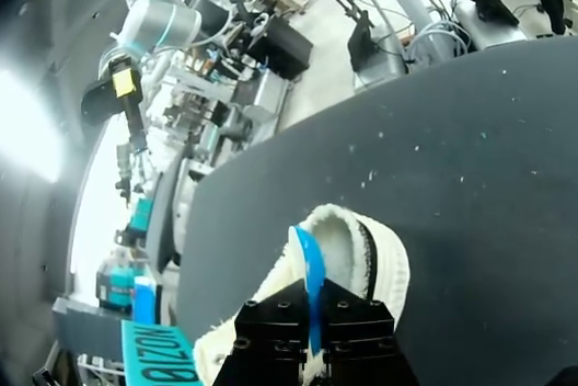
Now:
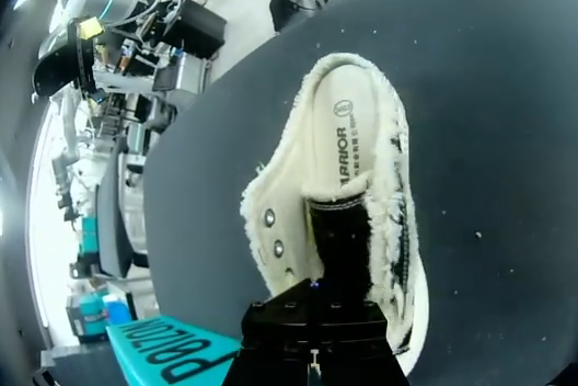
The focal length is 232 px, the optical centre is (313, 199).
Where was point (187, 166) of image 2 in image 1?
[223, 221]
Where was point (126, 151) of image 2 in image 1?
[191, 157]
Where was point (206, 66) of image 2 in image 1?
[287, 87]
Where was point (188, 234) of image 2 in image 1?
[211, 283]
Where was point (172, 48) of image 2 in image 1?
[256, 63]
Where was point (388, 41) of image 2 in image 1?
[434, 171]
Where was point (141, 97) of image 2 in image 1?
[220, 103]
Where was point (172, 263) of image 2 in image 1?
[194, 295]
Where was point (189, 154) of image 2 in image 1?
[227, 210]
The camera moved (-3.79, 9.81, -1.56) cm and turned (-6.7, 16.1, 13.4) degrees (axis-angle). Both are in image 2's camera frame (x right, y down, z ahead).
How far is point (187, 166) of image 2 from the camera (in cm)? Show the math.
In image 1: (223, 221)
Lens distortion: too large to triangulate
Depth by eye ≈ 33.9 cm
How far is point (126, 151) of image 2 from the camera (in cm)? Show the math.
In image 1: (191, 157)
Lens distortion: too large to triangulate
Depth by eye ≈ 88.8 cm
